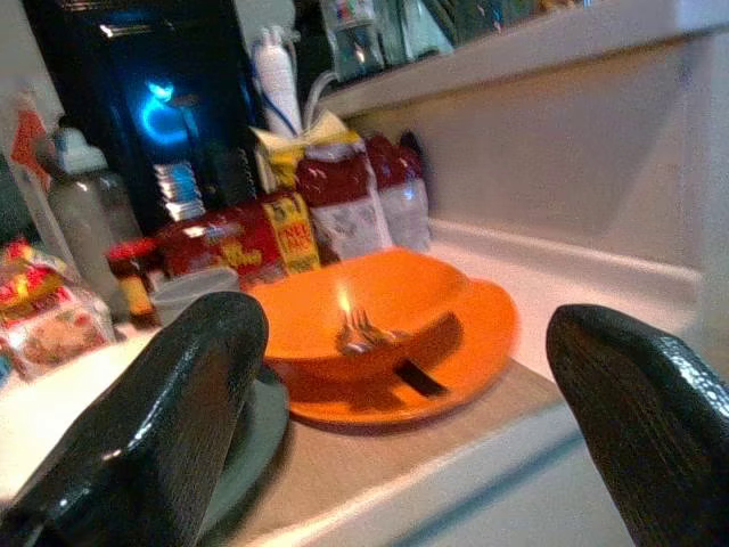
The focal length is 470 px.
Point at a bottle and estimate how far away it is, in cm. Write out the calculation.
Position in the image: (350, 19)
Opposite edges: (330, 41), (378, 33)
Apparent span = sqrt((378 - 330)**2 + (41 - 33)**2) = 49 px
Real span ~ 8.2 cm
Distance from the camera = focal length * real span / apparent span = 470 * 8.2 / 49 = 78.7 cm
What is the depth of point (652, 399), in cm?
6.9
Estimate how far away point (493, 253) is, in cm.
54.9
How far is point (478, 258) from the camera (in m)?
0.57
